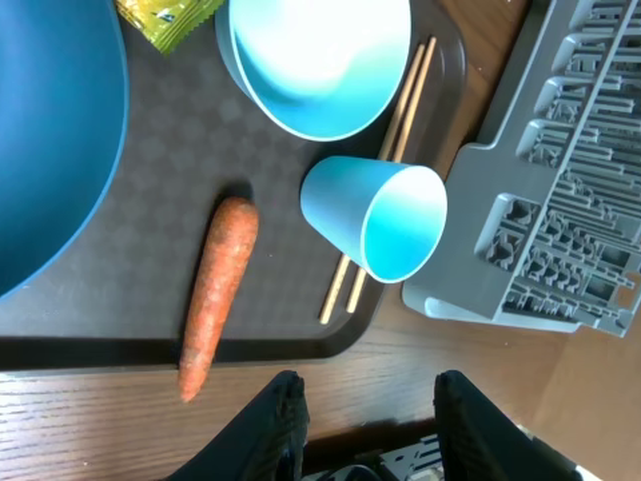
With col = 1 - int(2 * x / width), which index would the yellow-green snack packet seen at (164,19) get, column 1 or column 0? column 1
Is the large dark-blue bowl seen at (31,67) closer to the image's left edge than to its right edge? yes
